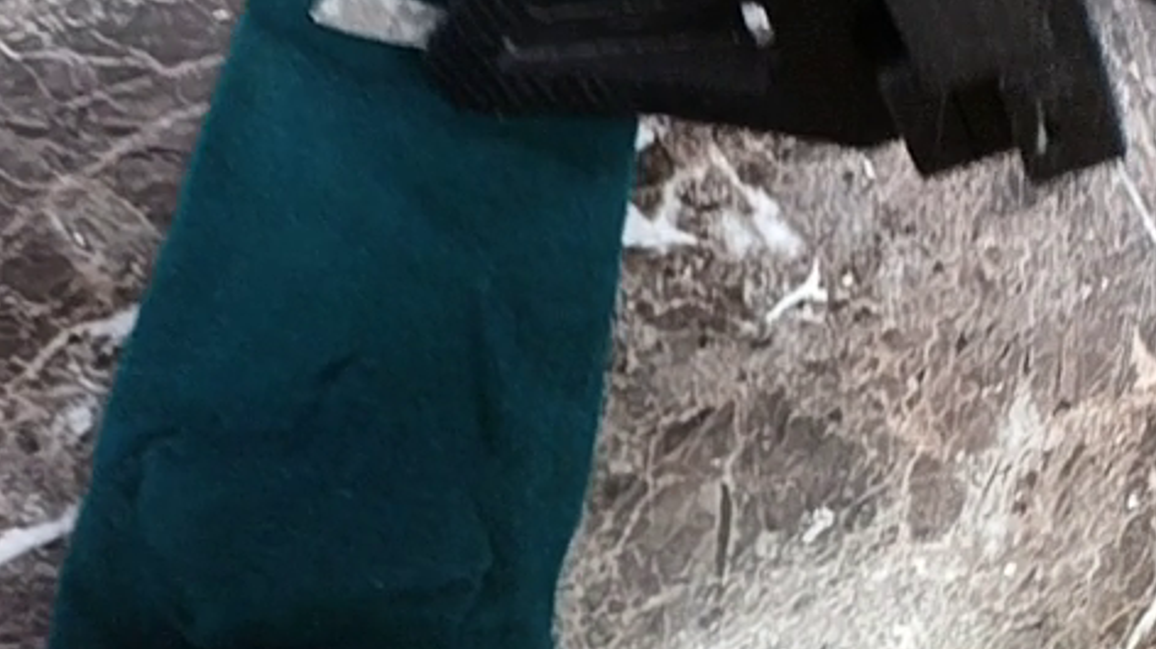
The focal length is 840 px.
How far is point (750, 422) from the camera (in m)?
0.15
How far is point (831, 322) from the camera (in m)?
0.16
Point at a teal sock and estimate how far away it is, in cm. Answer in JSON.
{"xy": [334, 500], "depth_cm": 12.9}
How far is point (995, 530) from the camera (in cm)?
15.1
